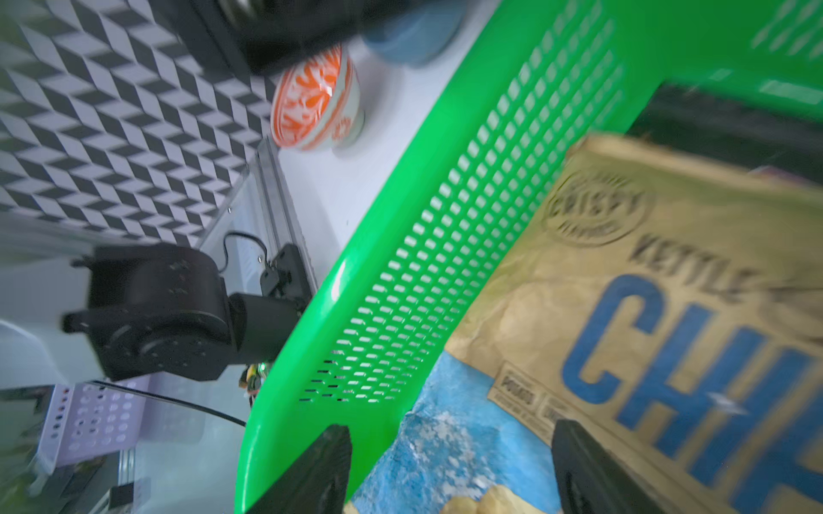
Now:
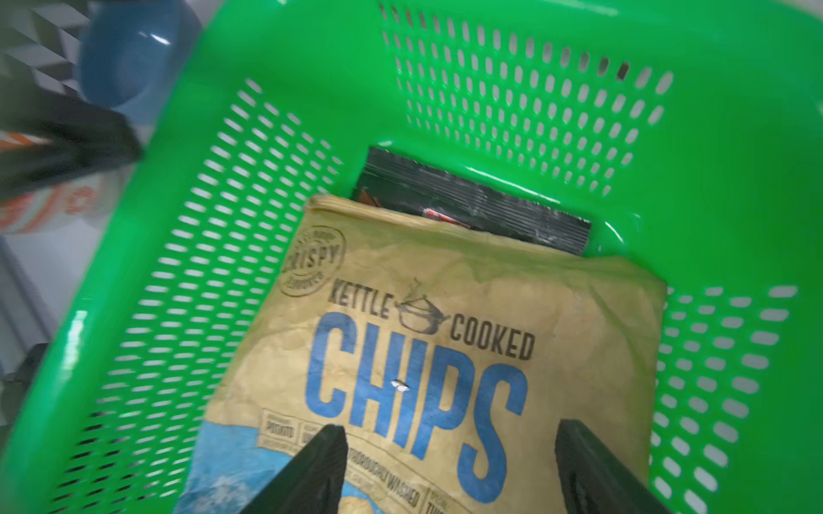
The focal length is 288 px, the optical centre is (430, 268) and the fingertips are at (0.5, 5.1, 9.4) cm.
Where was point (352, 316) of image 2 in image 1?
[663, 287]
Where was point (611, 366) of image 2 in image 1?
out of view
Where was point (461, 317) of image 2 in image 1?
out of view
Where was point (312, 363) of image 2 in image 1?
[587, 331]
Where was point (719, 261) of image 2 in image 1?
out of view
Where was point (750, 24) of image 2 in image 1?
out of view
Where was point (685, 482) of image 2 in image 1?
out of view
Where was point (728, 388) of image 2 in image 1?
out of view
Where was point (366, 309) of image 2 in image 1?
[696, 282]
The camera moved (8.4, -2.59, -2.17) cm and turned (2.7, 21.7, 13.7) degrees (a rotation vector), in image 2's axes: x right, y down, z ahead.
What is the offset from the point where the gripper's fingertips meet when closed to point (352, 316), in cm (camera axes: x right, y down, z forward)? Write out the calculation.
Match in image 1: (663, 287)
Lens distortion: small
With the camera's turn undone = (663, 287) rotated by (-2.7, -21.7, -13.7) degrees = (520, 262)
Shift in x = 520 - 352 = 168 px
Pixels from centre = 520 - 430 = 90 px
Depth = (focal length · move right - pixels from centre · move ahead) / shift = (288 · 8.4 - 90 · (-2.17)) / 168 = (2419.2 - (-195.3)) / 168 = 2614.5 / 168 = 15.6 cm
Right of the camera ≈ -4.3 cm
Down from the camera ≈ 2.4 cm
Offset = (right, down, depth) - fingertips = (-4.3, 2.4, 15.6) - (0.5, 5.1, 9.4) = (-4.8, -2.7, 6.2) cm
Is that point where the fingertips would close? no
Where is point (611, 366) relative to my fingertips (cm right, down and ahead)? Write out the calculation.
Match in image 1: out of view, so can't triangulate
Depth by eye ≈ 14.3 cm
Right of the camera ≈ 8.9 cm
Down from the camera ≈ 4.5 cm
Offset = (right, down, depth) - fingertips = (8.9, 4.5, 14.3) - (0.5, 5.1, 9.4) = (8.4, -0.6, 4.9) cm
Is that point where the fingertips would close? no
